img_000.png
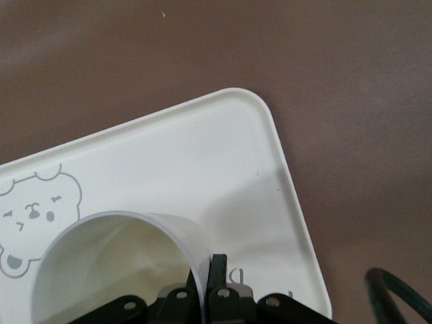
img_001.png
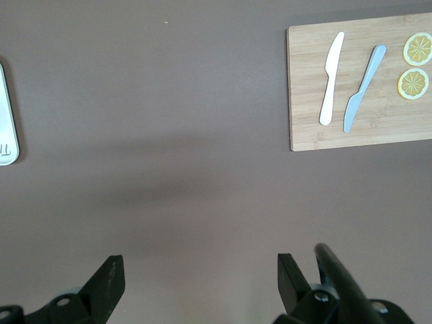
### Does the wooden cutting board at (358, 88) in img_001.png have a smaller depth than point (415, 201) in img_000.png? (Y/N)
N

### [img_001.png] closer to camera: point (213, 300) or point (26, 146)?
point (26, 146)

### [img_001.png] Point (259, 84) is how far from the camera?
roughly 51.5 cm

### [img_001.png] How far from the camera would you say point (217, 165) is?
roughly 54.9 cm

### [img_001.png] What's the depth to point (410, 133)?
roughly 52.7 cm

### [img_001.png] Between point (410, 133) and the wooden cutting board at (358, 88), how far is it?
roughly 14.8 cm

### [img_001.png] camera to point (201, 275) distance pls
roughly 60.5 cm

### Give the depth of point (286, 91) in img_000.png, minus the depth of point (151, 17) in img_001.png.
-23.5 cm

